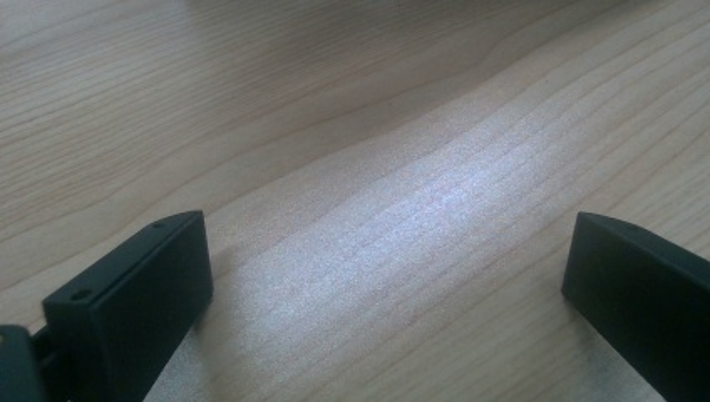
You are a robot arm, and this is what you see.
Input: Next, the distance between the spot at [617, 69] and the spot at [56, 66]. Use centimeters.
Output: 27.0 centimeters.
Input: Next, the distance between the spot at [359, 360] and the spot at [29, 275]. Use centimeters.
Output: 11.9 centimeters.
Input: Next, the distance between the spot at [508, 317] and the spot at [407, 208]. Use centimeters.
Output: 5.0 centimeters.
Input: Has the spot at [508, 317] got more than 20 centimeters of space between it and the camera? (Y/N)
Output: N.
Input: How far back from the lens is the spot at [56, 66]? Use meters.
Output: 0.174 meters.
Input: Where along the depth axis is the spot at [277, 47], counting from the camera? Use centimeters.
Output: 17.9 centimeters.
